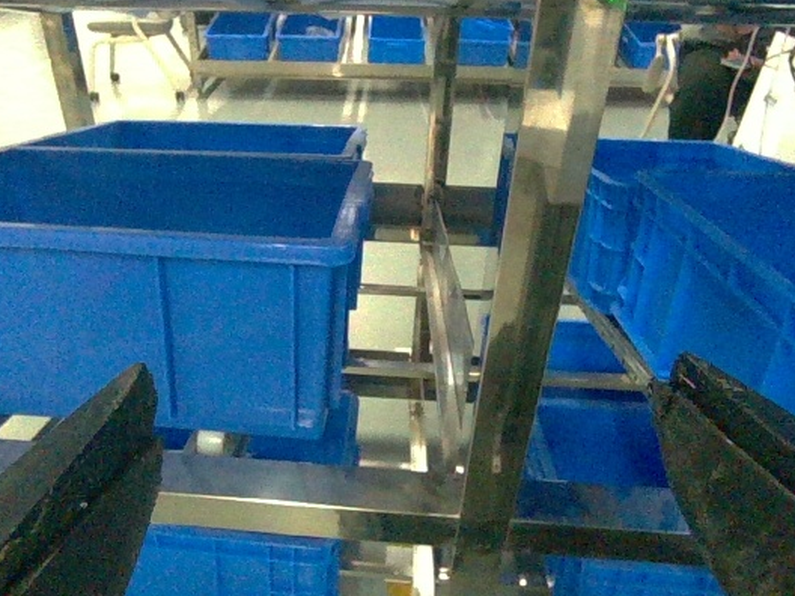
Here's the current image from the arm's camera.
Is the blue crate at pixel <29, 273> located at the right of the gripper, in this picture? Yes or no?
=> No
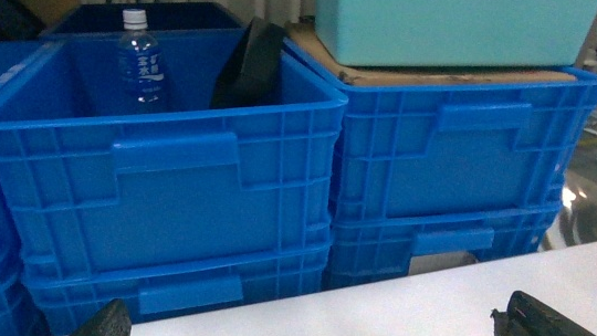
Is the blue crate at pixel <122, 192> located at the right of the gripper, in this picture? Yes or no?
=> No
